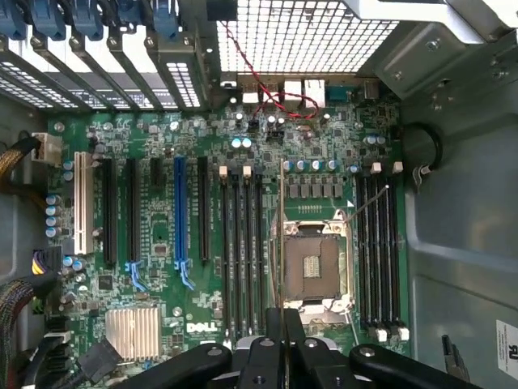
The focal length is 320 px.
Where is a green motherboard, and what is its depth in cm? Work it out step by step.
Location: (186, 190)
Edges: (63, 251), (404, 233)
Span in pixels = sqrt((404 - 63)**2 + (251 - 233)**2) = 341 px
True span ~ 30.8 cm
Depth = focal length * true span / span in pixels = 320 * 30.8 / 341 = 28.9 cm
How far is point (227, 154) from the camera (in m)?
0.29
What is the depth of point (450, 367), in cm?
15.5
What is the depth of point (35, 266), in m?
0.24
